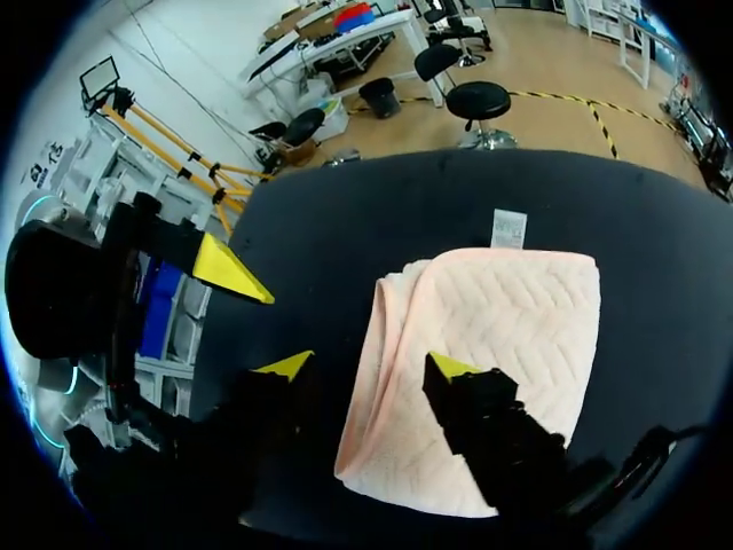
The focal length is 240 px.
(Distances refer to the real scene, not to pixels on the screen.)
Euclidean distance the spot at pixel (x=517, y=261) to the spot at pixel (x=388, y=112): 161.3 centimeters
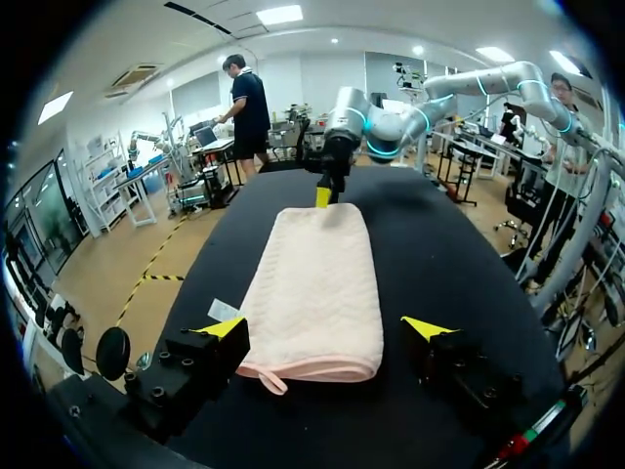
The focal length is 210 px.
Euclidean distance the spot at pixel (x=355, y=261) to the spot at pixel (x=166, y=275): 163.9 centimeters
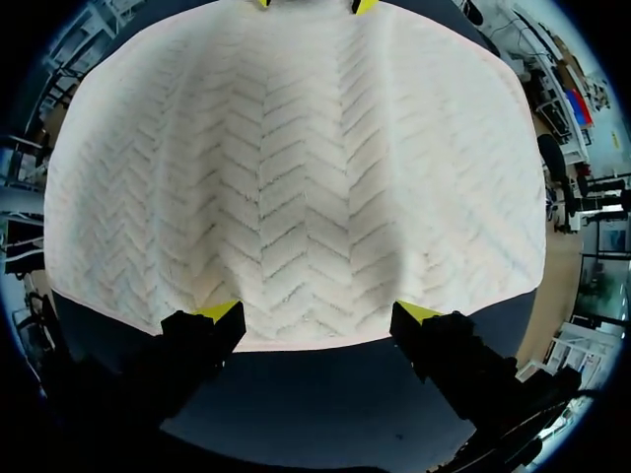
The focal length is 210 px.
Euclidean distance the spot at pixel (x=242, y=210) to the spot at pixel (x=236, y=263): 3.1 centimeters
